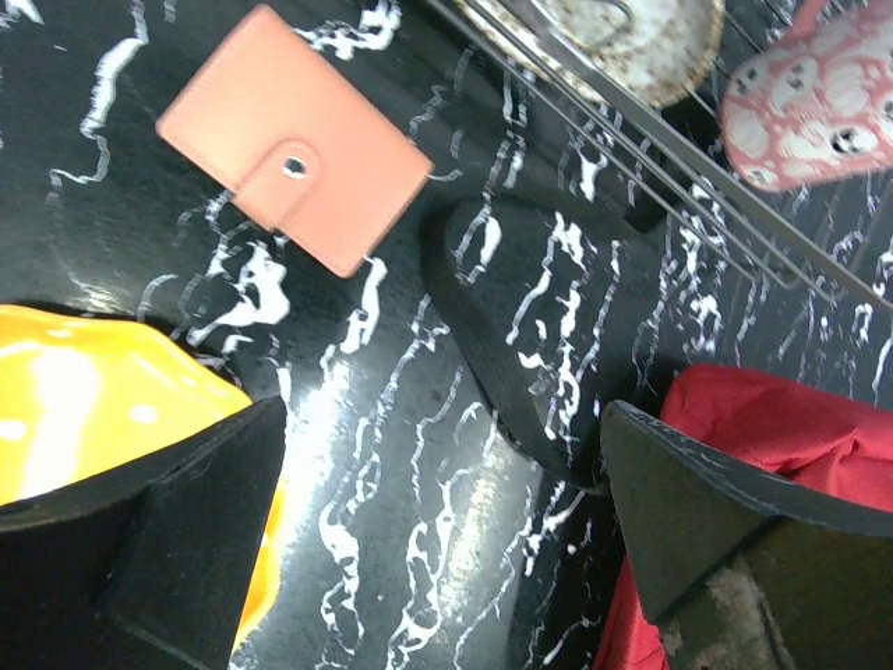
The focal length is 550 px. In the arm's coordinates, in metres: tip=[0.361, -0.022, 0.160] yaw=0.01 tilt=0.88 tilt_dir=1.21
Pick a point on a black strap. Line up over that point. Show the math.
Black strap: at (497, 370)
Spot straight below the gripper: (328, 359)
Offset right in the image ~ 0.099 m
Offset up in the image ~ -0.009 m
Image right, in the arm's axes = (cos(yaw), sin(yaw)) = (cos(0.01), sin(0.01)) = (1.000, 0.010)
Image up, in the arm's axes = (-sin(yaw), cos(yaw)) = (-0.010, 1.000)
Move = offset right * image right + offset up * image up = 0.099 * (1.000, 0.010) + (-0.009) * (-0.010, 1.000) = (0.099, -0.008) m
New position = tip + move = (0.361, -0.022) + (0.099, -0.008) = (0.460, -0.030) m
Distance to move = sqrt(0.099**2 + (-0.008)**2) = 0.099 m
Lined up to begin with (within 0.02 m)? 0.099 >= 0.02, so no
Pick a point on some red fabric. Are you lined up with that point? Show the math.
Red fabric: at (823, 440)
Spot straight below the gripper: (328, 359)
Offset right in the image ~ 0.238 m
Offset up in the image ~ -0.038 m
Image right, in the arm's axes = (cos(yaw), sin(yaw)) = (cos(0.01), sin(0.01)) = (1.000, 0.010)
Image up, in the arm's axes = (-sin(yaw), cos(yaw)) = (-0.010, 1.000)
Move = offset right * image right + offset up * image up = 0.238 * (1.000, 0.010) + (-0.038) * (-0.010, 1.000) = (0.238, -0.036) m
New position = tip + move = (0.361, -0.022) + (0.238, -0.036) = (0.599, -0.058) m
Distance to move = sqrt(0.238**2 + (-0.036)**2) = 0.241 m
Lined up (within 0.02 m)? 0.241 >= 0.02, so no
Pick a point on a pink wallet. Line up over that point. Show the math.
Pink wallet: at (314, 164)
Spot straight below the gripper: (328, 359)
Offset right in the image ~ -0.012 m
Offset up in the image ~ 0.093 m
Image right, in the arm's axes = (cos(yaw), sin(yaw)) = (cos(0.01), sin(0.01)) = (1.000, 0.010)
Image up, in the arm's axes = (-sin(yaw), cos(yaw)) = (-0.010, 1.000)
Move = offset right * image right + offset up * image up = -0.012 * (1.000, 0.010) + 0.093 * (-0.010, 1.000) = (-0.013, 0.093) m
New position = tip + move = (0.361, -0.022) + (-0.013, 0.093) = (0.348, 0.071) m
Distance to move = sqrt((-0.013)**2 + 0.093**2) = 0.094 m
Lined up to begin with (within 0.02 m)? 0.094 >= 0.02, so no
